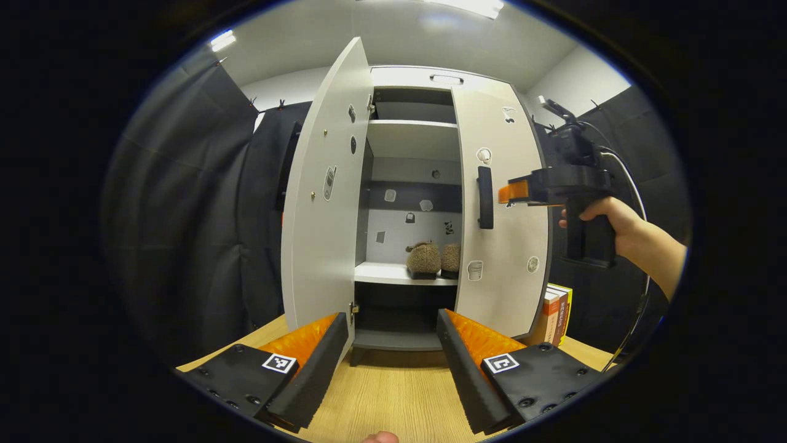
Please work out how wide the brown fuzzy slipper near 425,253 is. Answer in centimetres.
8.5

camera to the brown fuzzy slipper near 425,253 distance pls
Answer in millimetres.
462

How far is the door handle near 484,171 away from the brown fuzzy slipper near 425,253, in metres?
0.260

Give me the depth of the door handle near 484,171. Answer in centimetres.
40.0

